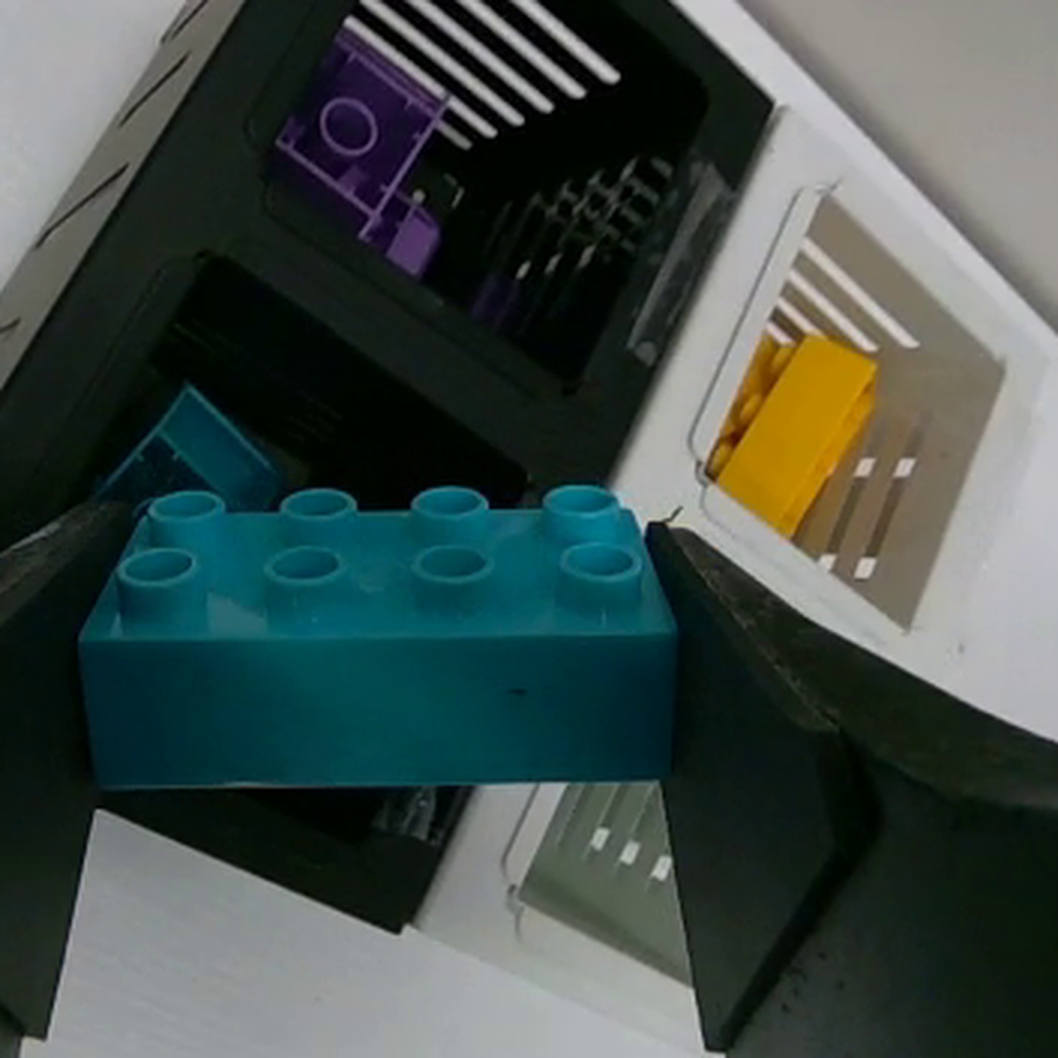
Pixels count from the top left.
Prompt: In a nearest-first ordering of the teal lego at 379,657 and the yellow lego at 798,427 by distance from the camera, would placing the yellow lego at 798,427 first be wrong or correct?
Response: wrong

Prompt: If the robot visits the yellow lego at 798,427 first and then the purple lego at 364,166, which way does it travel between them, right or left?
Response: left

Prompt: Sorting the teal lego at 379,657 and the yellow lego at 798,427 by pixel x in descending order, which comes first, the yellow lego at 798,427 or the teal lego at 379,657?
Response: the yellow lego

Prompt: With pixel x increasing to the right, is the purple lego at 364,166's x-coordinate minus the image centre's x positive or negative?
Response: negative

